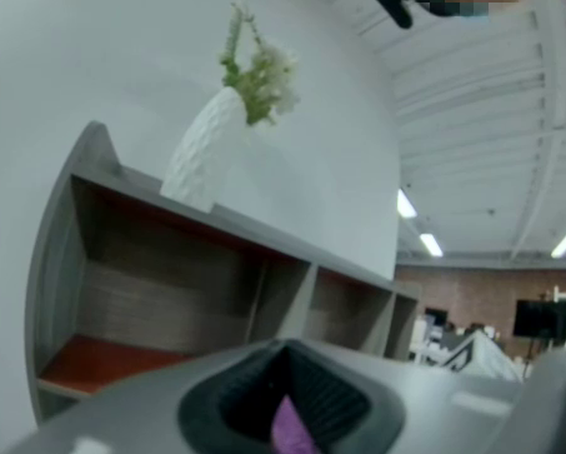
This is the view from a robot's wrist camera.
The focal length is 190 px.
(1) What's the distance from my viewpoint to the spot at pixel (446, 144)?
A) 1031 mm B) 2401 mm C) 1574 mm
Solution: C
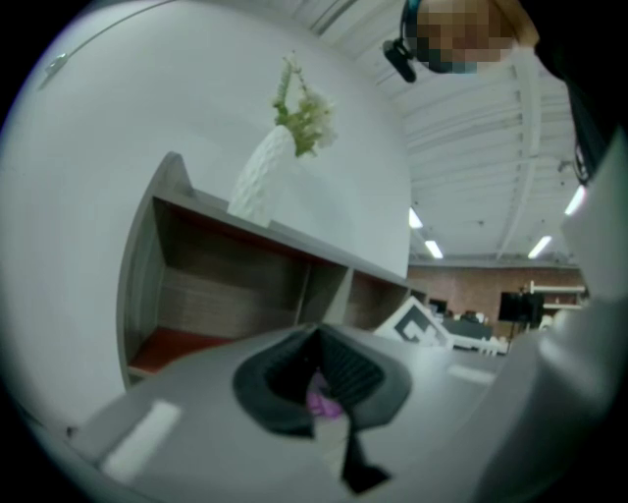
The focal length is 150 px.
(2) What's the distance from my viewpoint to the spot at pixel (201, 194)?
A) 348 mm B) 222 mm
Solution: B
